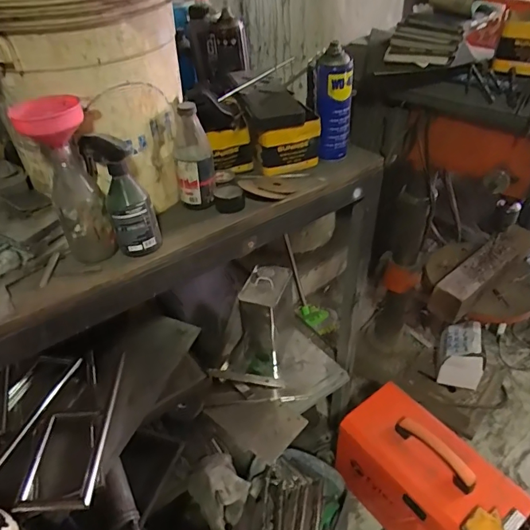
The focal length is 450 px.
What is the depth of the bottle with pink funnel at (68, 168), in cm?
60.8
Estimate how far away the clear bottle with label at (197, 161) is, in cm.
71.6
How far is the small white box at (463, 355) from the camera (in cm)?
151.1
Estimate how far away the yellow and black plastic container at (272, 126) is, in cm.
86.6
